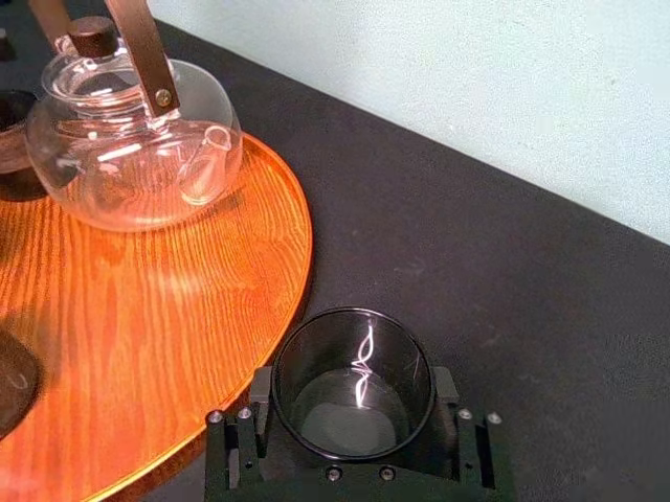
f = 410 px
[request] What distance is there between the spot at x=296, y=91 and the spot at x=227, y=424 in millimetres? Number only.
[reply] 372
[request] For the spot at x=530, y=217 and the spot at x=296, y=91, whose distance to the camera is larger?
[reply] spot at x=296, y=91
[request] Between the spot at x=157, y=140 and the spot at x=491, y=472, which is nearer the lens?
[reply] spot at x=491, y=472
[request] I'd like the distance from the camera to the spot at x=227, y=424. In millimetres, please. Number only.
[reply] 151
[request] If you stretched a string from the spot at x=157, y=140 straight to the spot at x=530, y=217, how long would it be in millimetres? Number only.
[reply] 262
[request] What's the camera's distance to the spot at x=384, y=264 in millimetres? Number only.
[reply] 277
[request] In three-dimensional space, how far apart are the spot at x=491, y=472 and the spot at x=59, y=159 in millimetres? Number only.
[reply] 293
